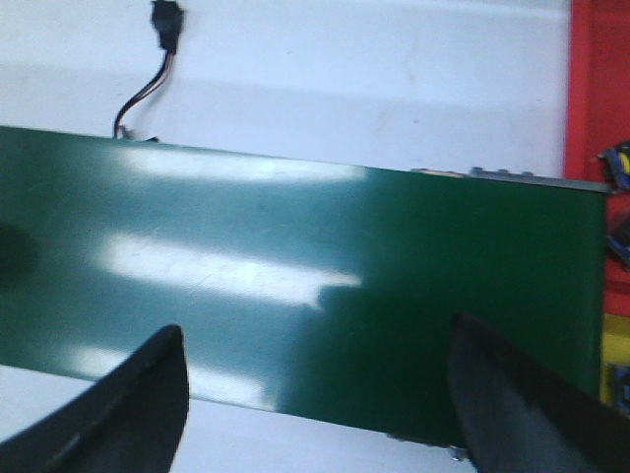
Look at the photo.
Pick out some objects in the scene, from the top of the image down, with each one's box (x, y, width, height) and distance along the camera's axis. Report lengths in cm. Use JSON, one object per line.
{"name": "black cable connector", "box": [151, 0, 33, 54], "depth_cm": 37.4}
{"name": "red plastic bin", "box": [564, 0, 66, 316], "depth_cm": 34.8}
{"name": "black electronic part", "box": [112, 0, 72, 139], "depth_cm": 37.4}
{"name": "dark green metal panel", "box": [0, 128, 604, 316], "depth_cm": 27.8}

